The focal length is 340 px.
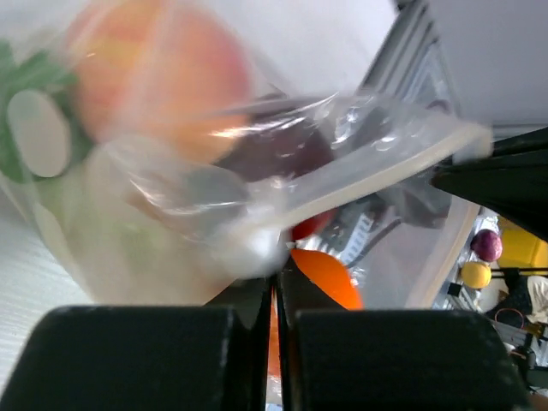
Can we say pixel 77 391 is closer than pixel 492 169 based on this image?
Yes

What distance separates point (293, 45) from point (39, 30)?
234 mm

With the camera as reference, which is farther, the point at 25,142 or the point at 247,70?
the point at 247,70

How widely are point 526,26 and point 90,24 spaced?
0.585m

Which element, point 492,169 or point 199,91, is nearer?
point 492,169

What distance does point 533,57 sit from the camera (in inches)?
21.06

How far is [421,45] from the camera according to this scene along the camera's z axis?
0.547 m

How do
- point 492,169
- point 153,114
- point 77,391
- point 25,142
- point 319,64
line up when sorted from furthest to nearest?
point 319,64 > point 153,114 > point 25,142 > point 492,169 > point 77,391

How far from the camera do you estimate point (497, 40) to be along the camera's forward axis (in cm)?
53.7

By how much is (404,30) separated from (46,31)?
0.482 m

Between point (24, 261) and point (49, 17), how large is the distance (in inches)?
6.37

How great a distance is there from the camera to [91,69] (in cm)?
23.9

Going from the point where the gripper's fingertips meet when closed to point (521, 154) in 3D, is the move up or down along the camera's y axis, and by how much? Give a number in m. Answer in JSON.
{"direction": "up", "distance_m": 0.036}

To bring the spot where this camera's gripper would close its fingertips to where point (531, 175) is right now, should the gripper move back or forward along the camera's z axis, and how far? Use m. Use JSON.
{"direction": "back", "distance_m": 0.021}

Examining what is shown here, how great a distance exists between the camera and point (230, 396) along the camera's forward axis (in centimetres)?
3.9

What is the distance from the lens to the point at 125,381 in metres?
0.029

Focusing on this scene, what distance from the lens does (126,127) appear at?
25.3 cm

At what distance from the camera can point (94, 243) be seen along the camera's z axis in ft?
0.771

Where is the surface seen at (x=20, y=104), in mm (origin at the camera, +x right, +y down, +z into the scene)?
(-163, -62, 211)

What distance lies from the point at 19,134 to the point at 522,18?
63.7 centimetres

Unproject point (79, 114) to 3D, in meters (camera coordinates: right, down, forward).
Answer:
(-0.139, -0.062, 0.235)

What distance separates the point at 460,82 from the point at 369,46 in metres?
0.288

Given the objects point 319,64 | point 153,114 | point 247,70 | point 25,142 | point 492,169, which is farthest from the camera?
point 319,64

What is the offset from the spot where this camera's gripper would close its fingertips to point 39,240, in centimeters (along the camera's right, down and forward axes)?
(-16.0, 0.9, 7.8)

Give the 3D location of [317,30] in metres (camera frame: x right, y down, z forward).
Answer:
(0.048, -0.199, 0.388)

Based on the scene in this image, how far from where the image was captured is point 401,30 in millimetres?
511

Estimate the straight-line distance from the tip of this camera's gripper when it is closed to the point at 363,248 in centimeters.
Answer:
34.8
